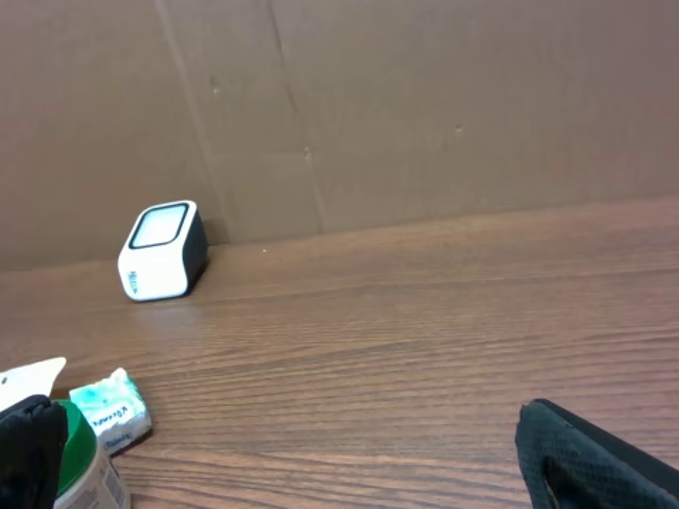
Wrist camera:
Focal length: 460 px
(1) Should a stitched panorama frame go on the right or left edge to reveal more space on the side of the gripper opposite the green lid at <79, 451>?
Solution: right
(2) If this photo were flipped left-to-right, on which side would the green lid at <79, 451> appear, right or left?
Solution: right
